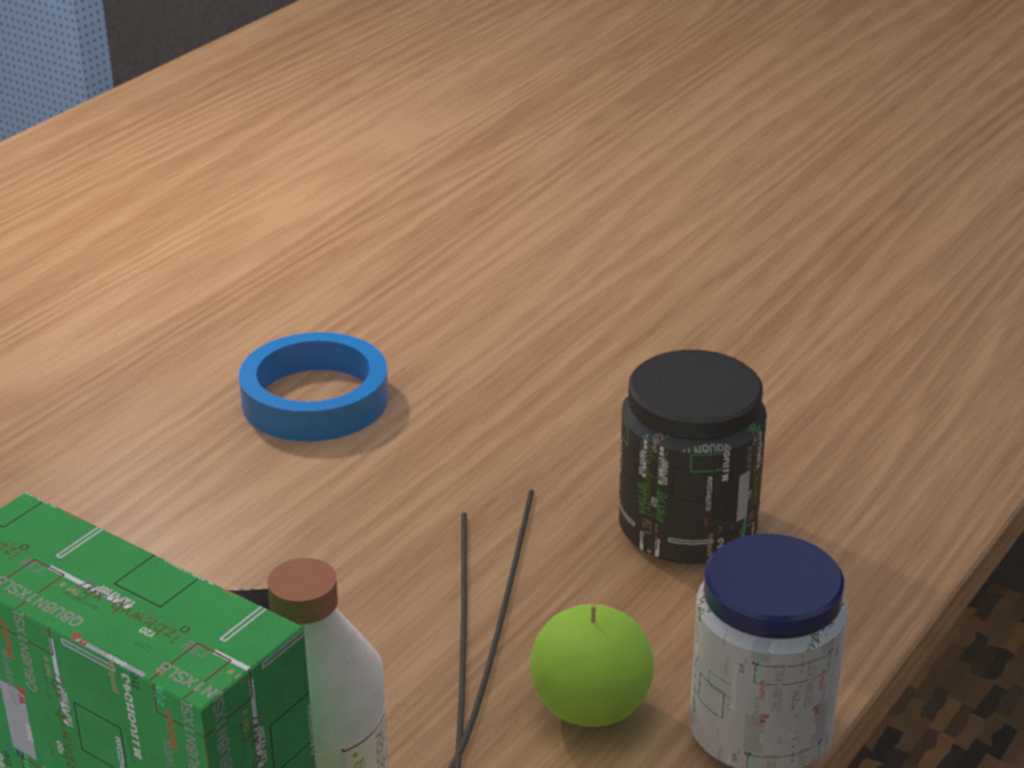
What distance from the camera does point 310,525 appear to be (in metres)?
1.14

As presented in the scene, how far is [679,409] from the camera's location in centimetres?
105.5

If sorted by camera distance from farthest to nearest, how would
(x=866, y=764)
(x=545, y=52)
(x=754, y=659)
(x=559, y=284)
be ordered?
1. (x=866, y=764)
2. (x=545, y=52)
3. (x=559, y=284)
4. (x=754, y=659)

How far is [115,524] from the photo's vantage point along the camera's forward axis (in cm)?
114.1

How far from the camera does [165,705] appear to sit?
0.70m

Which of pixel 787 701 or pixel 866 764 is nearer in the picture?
pixel 787 701

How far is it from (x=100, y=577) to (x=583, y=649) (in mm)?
295

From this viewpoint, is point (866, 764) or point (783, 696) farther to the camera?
point (866, 764)

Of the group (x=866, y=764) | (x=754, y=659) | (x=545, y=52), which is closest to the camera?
(x=754, y=659)

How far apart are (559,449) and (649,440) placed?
151 millimetres

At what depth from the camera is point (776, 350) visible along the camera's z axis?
1307 millimetres

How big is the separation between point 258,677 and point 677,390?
42.4 cm

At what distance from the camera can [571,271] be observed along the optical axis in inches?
55.27

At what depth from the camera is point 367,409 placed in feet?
4.01

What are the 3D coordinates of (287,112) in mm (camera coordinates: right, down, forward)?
(-199, -241, 1649)

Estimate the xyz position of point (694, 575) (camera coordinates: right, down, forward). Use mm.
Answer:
(108, 113, 1095)

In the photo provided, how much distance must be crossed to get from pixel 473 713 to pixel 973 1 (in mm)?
1144

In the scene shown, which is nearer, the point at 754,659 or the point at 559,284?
the point at 754,659

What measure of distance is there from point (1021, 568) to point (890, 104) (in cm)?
100.8

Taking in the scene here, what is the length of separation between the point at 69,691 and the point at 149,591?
5.0 cm

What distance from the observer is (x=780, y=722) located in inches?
36.67

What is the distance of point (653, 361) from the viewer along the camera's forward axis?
1.10m

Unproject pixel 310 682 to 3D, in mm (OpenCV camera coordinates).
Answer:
(-88, 130, 809)
